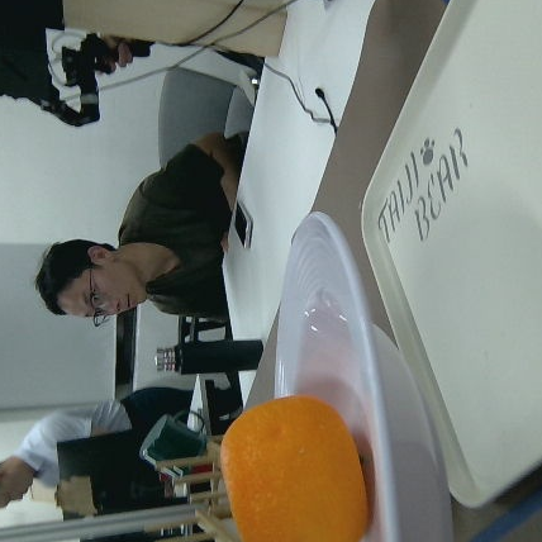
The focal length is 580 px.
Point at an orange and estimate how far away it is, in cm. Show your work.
Pixel: (289, 455)
Edges: (231, 502), (359, 469)
Apparent size = √((359 - 231)² + (502 - 469)²) = 132 px
Physical size ≈ 4.7 cm
Distance = focal length · physical size / apparent size = 580 · 4.7 / 132 = 20.7 cm
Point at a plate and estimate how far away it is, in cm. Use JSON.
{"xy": [336, 357], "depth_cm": 25.3}
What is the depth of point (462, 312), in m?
0.39
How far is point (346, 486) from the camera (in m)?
0.21
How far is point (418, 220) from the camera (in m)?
0.45
